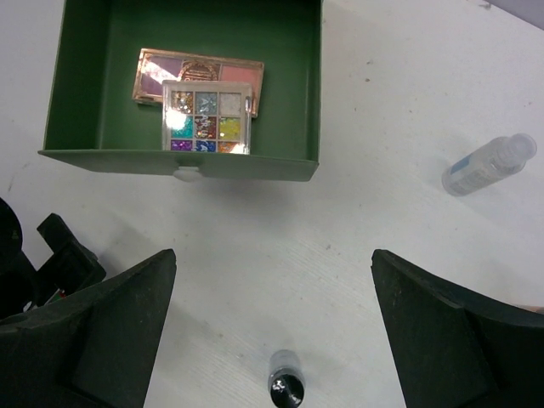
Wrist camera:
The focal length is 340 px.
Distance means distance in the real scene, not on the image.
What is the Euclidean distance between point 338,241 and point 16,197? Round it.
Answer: 0.40 m
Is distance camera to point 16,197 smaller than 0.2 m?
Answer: no
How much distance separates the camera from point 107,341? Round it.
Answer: 0.09 m
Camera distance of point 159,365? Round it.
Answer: 0.37 m
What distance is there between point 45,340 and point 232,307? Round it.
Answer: 0.33 m
